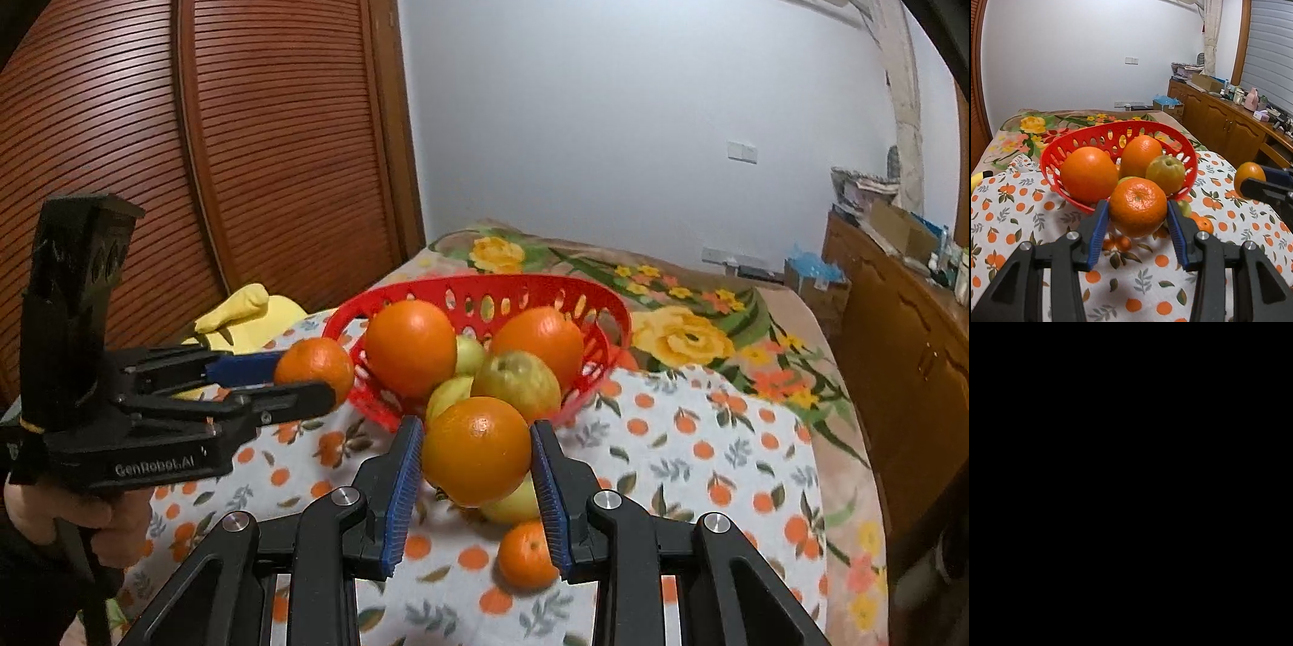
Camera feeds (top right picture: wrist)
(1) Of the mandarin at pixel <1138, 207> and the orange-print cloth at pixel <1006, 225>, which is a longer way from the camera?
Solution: orange-print cloth
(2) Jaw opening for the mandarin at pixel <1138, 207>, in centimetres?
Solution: 4.1
